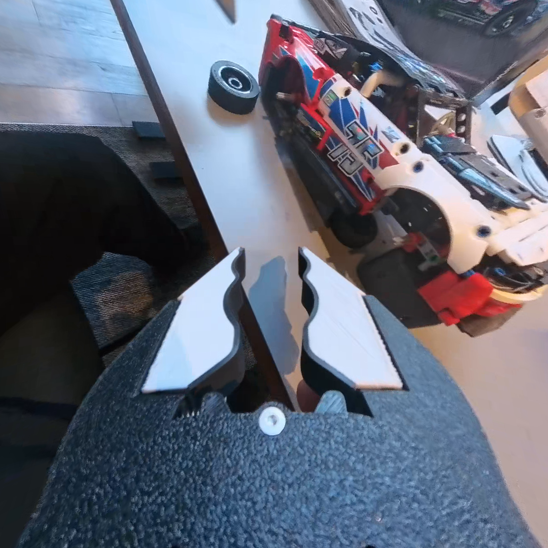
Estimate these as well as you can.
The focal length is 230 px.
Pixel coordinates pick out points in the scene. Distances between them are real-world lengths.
The estimated distance from point <499, 194> to point <491, 82> is 0.424 m.
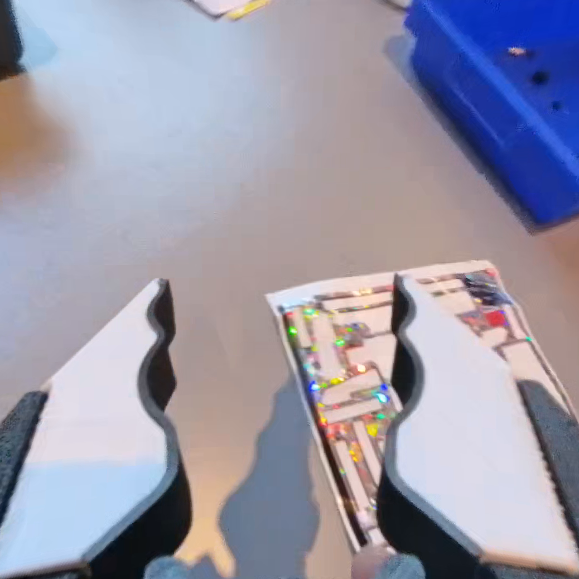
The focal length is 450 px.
The estimated distance from point <285, 162> to point <208, 545> is 0.227 m.
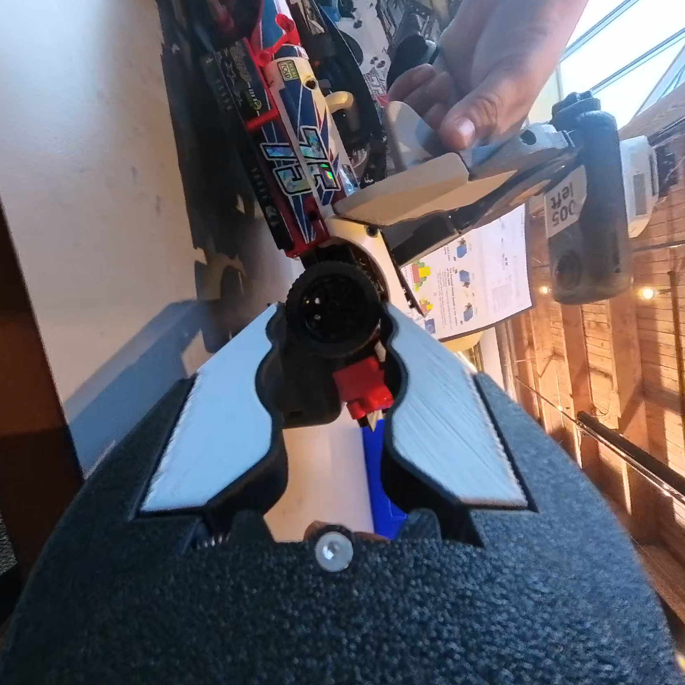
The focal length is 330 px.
The estimated distance from point <129, 93> to point <605, 247> is 0.247 m.
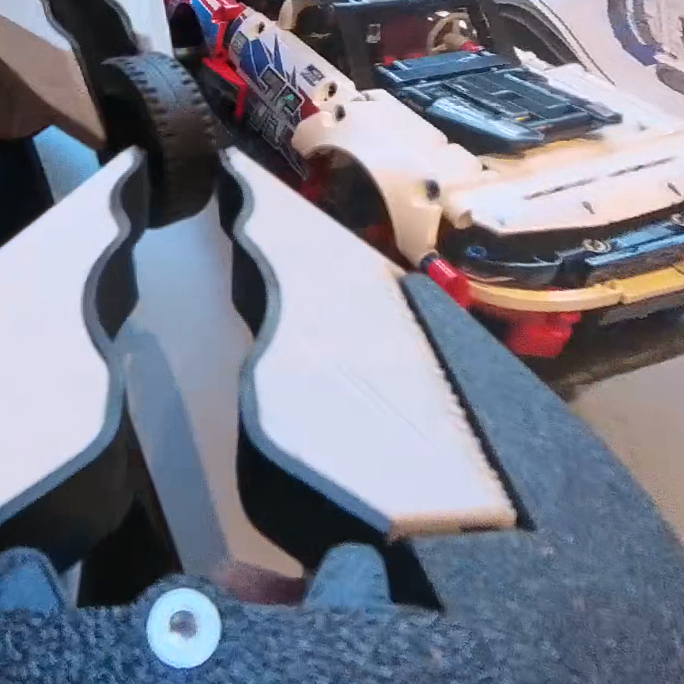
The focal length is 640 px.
The estimated distance from point <96, 422> to point <39, 104> is 0.110 m.
